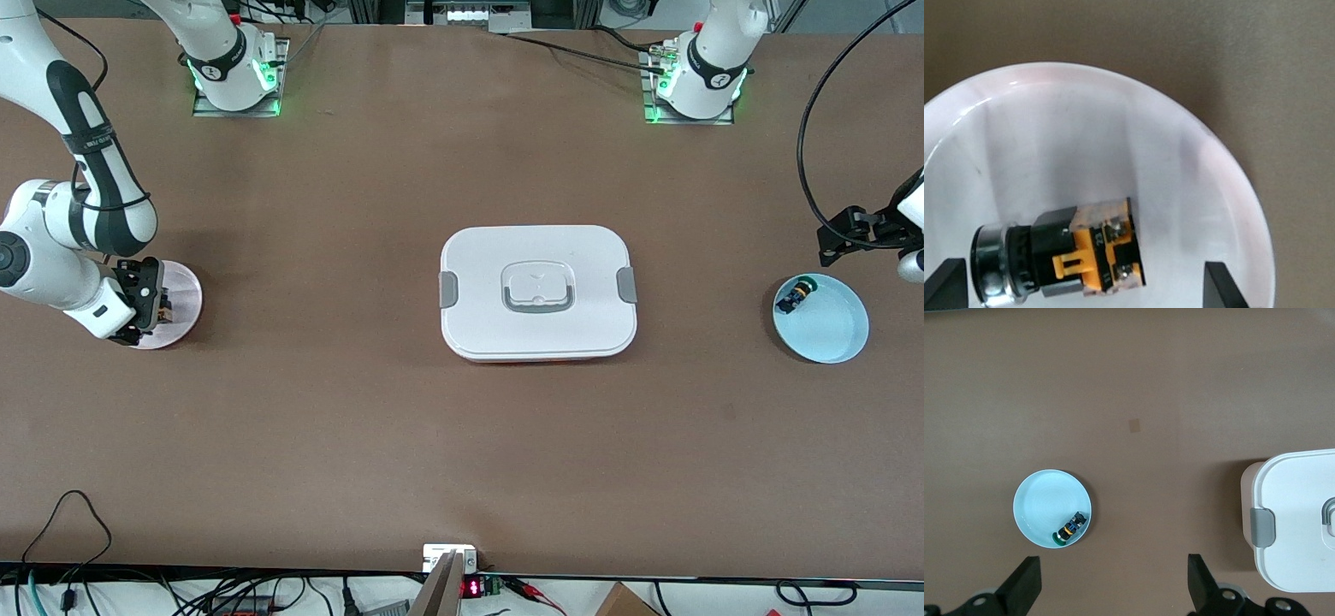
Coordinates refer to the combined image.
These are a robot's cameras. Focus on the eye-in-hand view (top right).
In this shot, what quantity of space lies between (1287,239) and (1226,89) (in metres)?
0.073

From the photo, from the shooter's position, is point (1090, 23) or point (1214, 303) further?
point (1090, 23)

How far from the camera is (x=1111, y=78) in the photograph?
0.538 feet

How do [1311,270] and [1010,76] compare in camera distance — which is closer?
[1010,76]

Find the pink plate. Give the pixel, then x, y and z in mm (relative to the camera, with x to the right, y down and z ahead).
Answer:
(948, 163), at (-85, 5, 186)

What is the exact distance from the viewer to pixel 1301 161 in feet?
0.582

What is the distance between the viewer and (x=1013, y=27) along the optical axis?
0.175 metres

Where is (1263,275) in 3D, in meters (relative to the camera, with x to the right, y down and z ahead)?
(0.055, 0.050, 0.172)

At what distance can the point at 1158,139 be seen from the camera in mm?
173

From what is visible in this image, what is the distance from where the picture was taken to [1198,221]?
180 mm

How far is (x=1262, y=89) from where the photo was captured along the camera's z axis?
0.563 feet

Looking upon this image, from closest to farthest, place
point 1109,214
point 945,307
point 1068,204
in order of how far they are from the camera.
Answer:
point 945,307, point 1109,214, point 1068,204

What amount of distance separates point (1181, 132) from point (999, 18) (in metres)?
0.096

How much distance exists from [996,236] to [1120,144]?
0.063 metres

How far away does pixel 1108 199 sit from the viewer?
184 millimetres

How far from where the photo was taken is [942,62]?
0.182m

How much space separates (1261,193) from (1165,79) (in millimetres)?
67

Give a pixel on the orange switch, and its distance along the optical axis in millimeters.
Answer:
[1062,258], 152 millimeters

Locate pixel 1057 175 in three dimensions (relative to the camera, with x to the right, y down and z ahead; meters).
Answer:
(-0.033, 0.010, 0.184)
